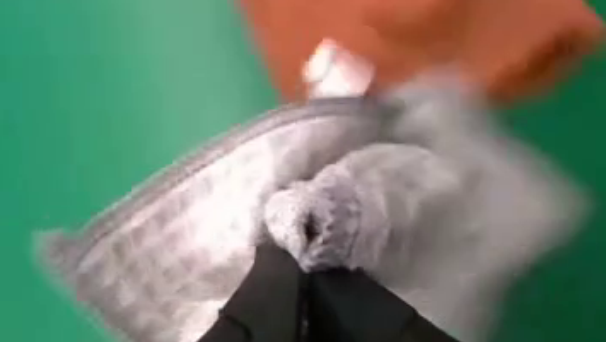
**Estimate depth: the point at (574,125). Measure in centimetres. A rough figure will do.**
36 cm, roughly.

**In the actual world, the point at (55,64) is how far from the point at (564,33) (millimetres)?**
It comes to 346 mm.

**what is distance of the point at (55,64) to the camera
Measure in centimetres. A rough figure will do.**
Approximately 39 cm.

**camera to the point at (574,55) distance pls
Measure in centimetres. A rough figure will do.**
About 37 cm from the camera.

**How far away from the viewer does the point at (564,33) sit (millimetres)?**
Maybe 360 mm.

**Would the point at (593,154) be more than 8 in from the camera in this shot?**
Yes

